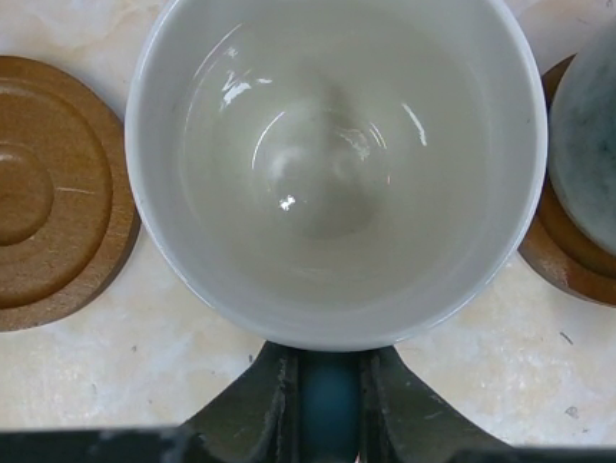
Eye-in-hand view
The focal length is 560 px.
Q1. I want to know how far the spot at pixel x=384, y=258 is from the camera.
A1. 14.0 centimetres

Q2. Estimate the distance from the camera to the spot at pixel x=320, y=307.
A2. 12.4 centimetres

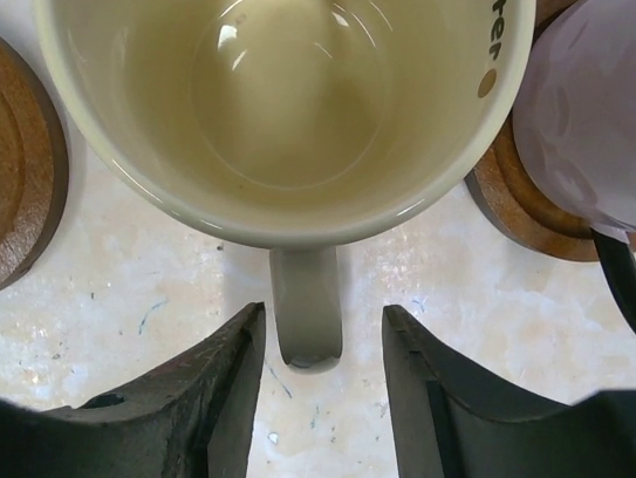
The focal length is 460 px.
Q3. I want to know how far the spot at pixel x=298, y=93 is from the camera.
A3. 16.0 centimetres

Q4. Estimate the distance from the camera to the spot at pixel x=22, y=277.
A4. 17.5 centimetres

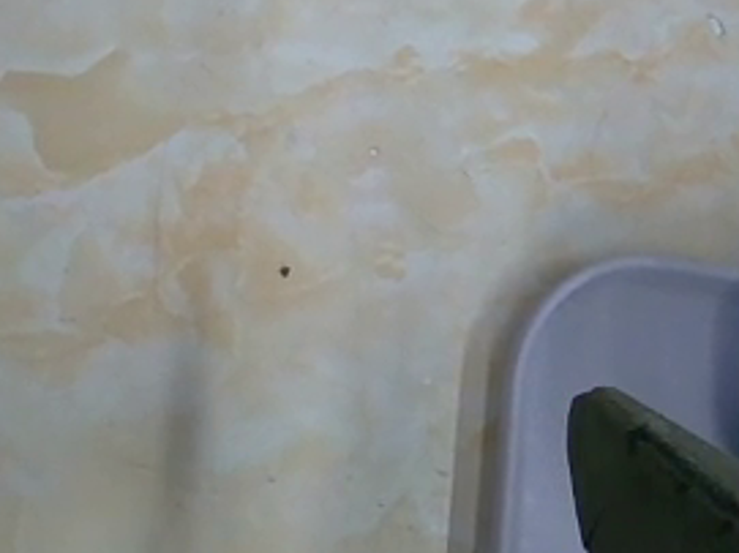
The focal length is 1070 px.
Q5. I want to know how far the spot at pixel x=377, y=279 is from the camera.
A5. 25.4 centimetres

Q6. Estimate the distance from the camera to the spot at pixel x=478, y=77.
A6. 27.0 centimetres

